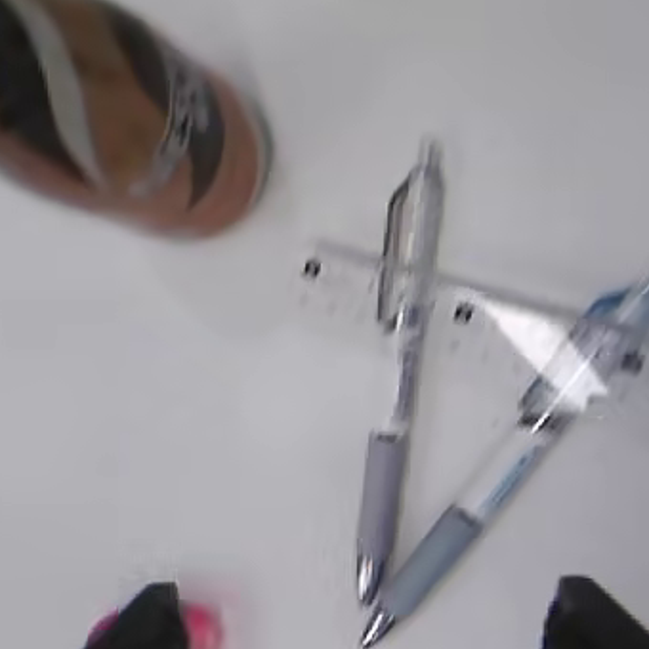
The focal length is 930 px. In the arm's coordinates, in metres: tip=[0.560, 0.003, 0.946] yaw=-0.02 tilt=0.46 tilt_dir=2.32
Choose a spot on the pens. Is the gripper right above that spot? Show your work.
Pens: at (399, 411)
Spot straight below the gripper: (528, 444)
Offset right in the image ≈ -0.039 m
Offset up in the image ≈ 0.008 m
Image right, in the arm's axes = (cos(yaw), sin(yaw)) = (cos(-0.02), sin(-0.02)) = (1.000, -0.020)
Image up, in the arm's axes = (-sin(yaw), cos(yaw)) = (0.020, 1.000)
Move = offset right · image right + offset up · image up = -0.039 · (1.000, -0.020) + 0.008 · (0.020, 1.000) = (-0.039, 0.009) m
Goal = tip + move = (0.560, 0.003) + (-0.039, 0.009) = (0.521, 0.012) m
Distance to move = √((-0.039)² + 0.009²) = 0.040 m
Lined up (within 0.02 m)? 0.040 ≥ 0.02, so no
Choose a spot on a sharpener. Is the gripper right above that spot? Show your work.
Sharpener: at (205, 648)
Spot straight below the gripper: (528, 444)
Offset right in the image ≈ -0.103 m
Offset up in the image ≈ -0.070 m
Image right, in the arm's axes = (cos(yaw), sin(yaw)) = (cos(-0.02), sin(-0.02)) = (1.000, -0.020)
Image up, in the arm's axes = (-sin(yaw), cos(yaw)) = (0.020, 1.000)
Move = offset right · image right + offset up · image up = -0.103 · (1.000, -0.020) + (-0.070) · (0.020, 1.000) = (-0.104, -0.068) m
Goal = tip + move = (0.560, 0.003) + (-0.104, -0.068) = (0.456, -0.065) m
Distance to move = √((-0.104)² + (-0.068)²) = 0.124 m
Lined up (within 0.02 m)? 0.124 ≥ 0.02, so no
